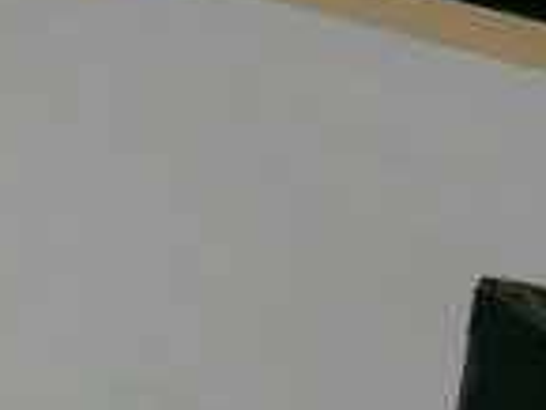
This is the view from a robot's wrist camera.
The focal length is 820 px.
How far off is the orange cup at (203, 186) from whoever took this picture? This photo doesn't show any orange cup.
